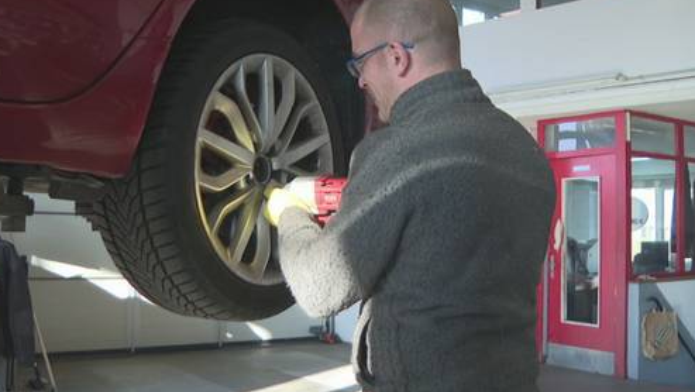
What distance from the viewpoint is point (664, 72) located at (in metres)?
7.13

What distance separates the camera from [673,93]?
7.21 meters

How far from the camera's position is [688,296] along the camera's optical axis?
8.43 metres

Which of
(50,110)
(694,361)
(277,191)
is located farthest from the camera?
(694,361)

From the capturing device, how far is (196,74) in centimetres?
160

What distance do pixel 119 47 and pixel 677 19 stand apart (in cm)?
680

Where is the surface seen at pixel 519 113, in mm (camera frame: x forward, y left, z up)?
(8616, -1958, 938)

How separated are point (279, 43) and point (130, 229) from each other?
567 millimetres

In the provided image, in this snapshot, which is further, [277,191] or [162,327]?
[162,327]

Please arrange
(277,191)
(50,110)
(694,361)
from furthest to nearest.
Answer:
(694,361), (277,191), (50,110)

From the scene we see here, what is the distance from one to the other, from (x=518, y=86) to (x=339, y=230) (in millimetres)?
7419

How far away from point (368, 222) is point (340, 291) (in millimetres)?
140

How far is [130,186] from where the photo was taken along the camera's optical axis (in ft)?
5.21

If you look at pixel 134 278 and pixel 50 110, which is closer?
pixel 50 110

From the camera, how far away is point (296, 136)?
78.9 inches

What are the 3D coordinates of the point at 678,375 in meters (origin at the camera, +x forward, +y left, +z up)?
(8.15, -3.57, -1.94)

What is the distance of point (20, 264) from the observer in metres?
6.74

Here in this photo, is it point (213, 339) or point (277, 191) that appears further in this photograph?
point (213, 339)

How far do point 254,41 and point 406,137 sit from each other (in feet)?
1.83

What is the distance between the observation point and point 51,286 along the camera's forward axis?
8.98m

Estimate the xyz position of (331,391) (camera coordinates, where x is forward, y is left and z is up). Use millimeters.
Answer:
(7440, 144, -1868)

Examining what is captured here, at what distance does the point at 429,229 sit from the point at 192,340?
9.10m

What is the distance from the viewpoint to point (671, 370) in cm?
809
